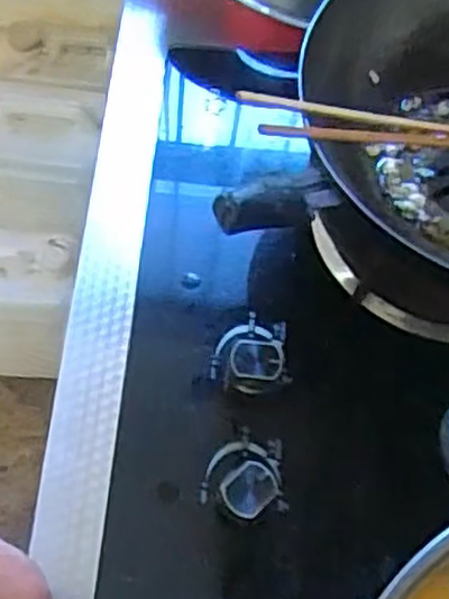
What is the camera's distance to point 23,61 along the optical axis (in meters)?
1.30

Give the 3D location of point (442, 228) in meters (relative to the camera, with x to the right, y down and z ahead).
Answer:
(0.158, -0.054, 0.581)

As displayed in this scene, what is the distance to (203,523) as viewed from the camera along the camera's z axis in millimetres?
815

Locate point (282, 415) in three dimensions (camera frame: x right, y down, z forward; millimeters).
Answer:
(53, 111, 757)

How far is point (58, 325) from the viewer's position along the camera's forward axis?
1.17 metres

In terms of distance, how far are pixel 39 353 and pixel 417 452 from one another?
70.4cm

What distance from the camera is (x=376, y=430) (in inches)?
29.33

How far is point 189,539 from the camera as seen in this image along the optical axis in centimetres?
81.8

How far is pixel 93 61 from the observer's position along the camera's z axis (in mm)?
1310

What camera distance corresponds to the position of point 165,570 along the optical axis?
82.2 cm

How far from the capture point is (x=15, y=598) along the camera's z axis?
0.36 metres

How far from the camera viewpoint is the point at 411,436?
29.07 inches

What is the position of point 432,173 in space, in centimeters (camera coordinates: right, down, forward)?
(16.0, -10.0, 61.2)
